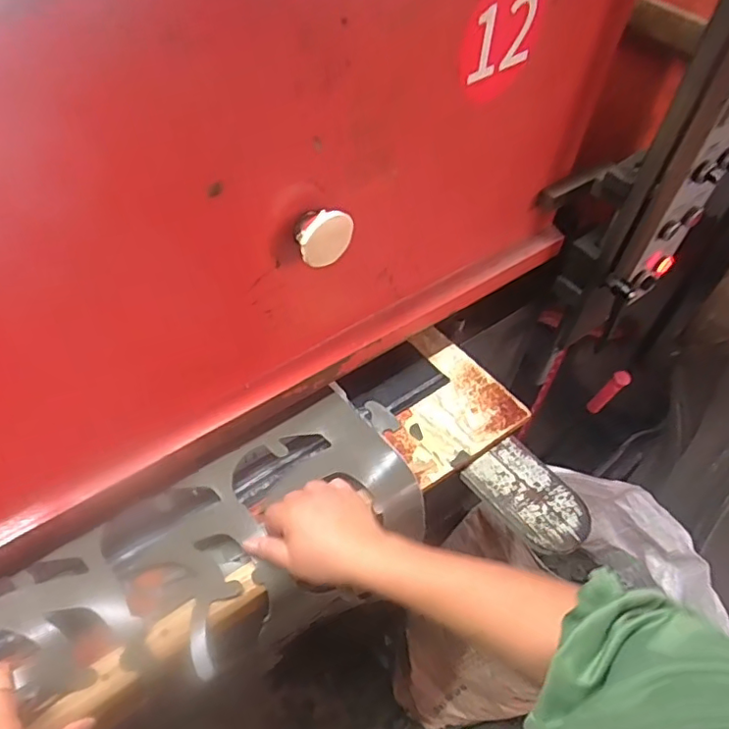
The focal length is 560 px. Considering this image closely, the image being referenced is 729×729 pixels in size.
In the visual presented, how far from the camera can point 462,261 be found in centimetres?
69.9

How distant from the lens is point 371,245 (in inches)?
22.79

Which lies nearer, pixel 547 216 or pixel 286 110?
pixel 286 110

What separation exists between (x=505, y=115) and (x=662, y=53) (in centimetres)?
29.1

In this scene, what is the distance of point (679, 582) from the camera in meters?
1.03

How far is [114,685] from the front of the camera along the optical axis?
427mm

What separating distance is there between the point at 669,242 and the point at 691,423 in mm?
754

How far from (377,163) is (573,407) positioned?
1.55 m

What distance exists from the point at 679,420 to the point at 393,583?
134.9cm

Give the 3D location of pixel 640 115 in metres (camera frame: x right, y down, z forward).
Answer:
(0.369, -0.322, 0.805)

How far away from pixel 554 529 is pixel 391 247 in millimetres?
350

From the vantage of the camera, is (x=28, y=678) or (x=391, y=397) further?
(x=391, y=397)

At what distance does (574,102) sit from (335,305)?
0.36 metres

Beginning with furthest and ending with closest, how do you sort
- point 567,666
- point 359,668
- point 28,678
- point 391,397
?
point 359,668 > point 391,397 > point 28,678 > point 567,666

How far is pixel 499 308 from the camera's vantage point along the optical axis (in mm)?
854

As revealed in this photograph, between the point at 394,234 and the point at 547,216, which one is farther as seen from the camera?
the point at 547,216

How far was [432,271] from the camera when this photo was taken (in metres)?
0.67

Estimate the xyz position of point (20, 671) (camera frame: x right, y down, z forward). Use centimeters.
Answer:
(-27.1, 24.3, 41.3)

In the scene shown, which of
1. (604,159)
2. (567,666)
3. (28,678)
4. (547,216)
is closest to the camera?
(567,666)

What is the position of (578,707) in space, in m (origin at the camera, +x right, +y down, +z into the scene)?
(0.142, 0.227, 0.338)

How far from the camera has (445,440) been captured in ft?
2.13

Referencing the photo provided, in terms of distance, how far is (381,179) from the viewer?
1.746ft

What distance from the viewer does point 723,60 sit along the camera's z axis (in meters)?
0.65
